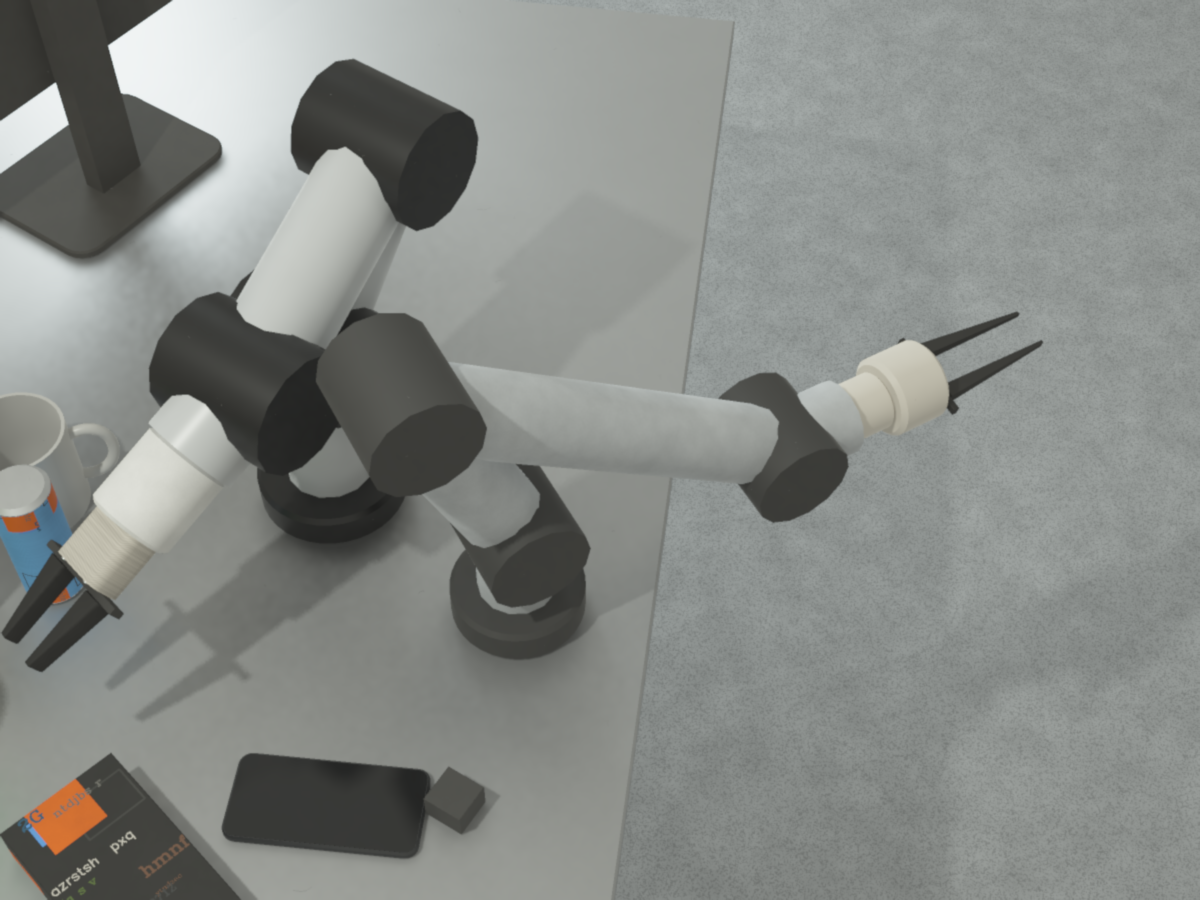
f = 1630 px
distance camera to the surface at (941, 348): 5 feet
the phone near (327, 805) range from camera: 4 feet
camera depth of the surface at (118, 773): 4 feet
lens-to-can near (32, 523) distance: 4 feet
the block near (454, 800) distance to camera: 4 feet
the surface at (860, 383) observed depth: 5 feet
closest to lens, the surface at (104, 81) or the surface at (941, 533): The surface at (104, 81)
